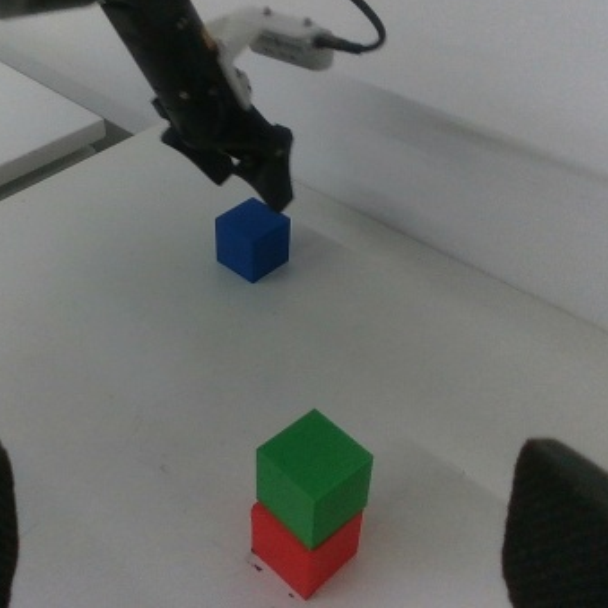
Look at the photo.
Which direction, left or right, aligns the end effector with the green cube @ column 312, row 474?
right
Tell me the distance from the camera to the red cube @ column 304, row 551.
19.3 inches
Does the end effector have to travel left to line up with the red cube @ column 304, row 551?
no
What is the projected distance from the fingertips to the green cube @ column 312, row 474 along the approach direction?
11.8 inches
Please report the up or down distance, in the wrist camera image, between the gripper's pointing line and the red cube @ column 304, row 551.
9.7 inches down
